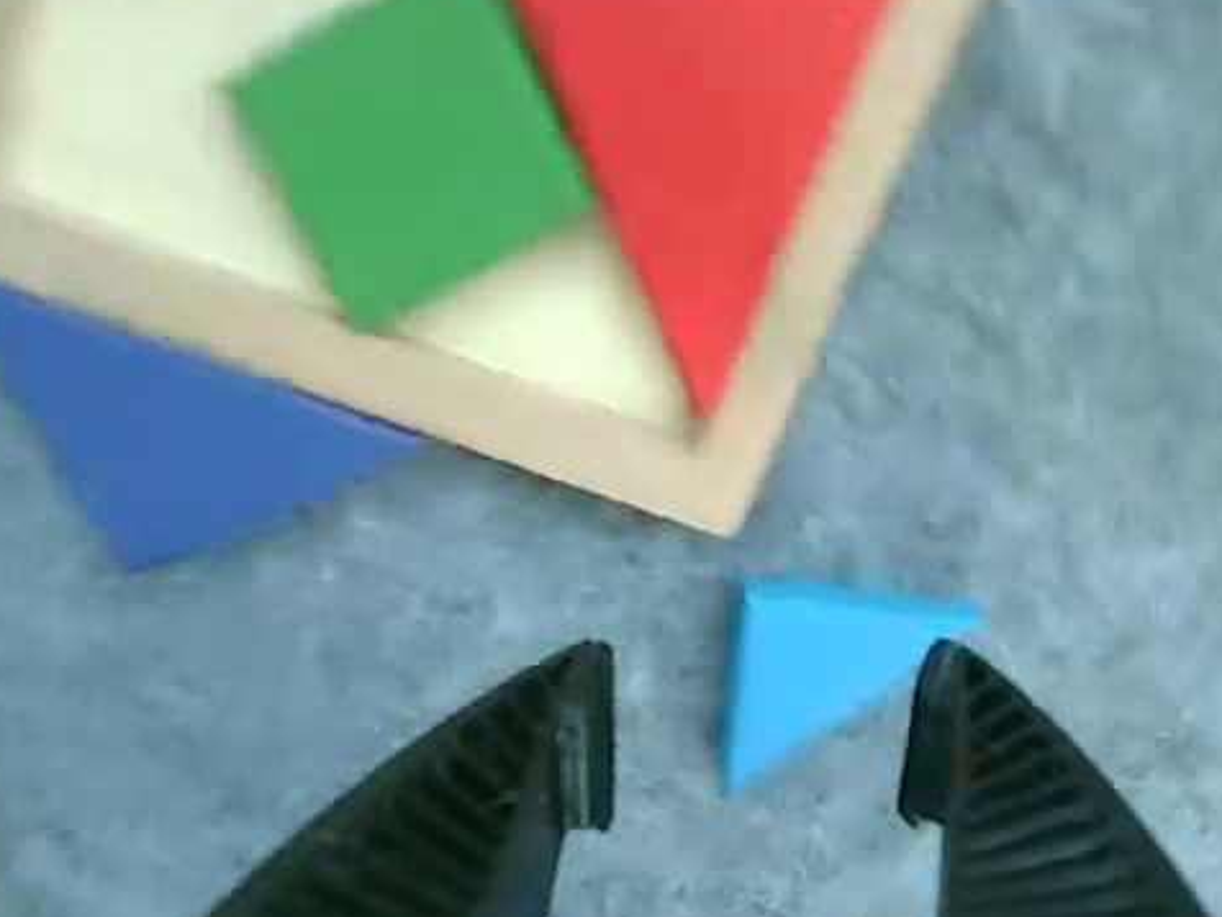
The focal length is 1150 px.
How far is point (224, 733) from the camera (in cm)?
18.2
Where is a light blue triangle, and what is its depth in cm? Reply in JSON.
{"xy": [817, 653], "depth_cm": 16.4}
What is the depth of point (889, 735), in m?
0.178
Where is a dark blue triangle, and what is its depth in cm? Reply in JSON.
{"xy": [163, 422], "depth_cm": 15.7}
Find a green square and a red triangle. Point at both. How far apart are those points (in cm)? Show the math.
Green square: pixel (412, 132), depth ≈ 14.4 cm
Red triangle: pixel (727, 52), depth ≈ 14.2 cm
Offset across the image ≈ 4.0 cm
Depth offset = 14.4 - 14.2 = 0.2 cm
Total distance = √(offset across the image² + depth offset²) = √(4.0² + 0.2²) = 4.0 cm
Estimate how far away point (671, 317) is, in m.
0.152
